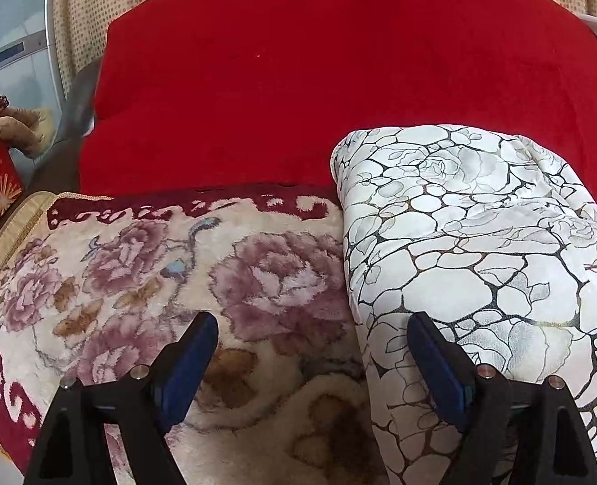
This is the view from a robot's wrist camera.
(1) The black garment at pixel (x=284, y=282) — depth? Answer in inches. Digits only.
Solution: no black garment in view
(2) Not the pixel distance, the real one: how far is the point at (x=323, y=27) from the red quilt at pixel (x=334, y=80)? Answer in inches. Digits only.
Solution: 5.0
(3) Please compare the floral plush blanket at pixel (x=155, y=291) and the point at (x=241, y=216) and say which is nearer to the camera.
Solution: floral plush blanket at pixel (x=155, y=291)
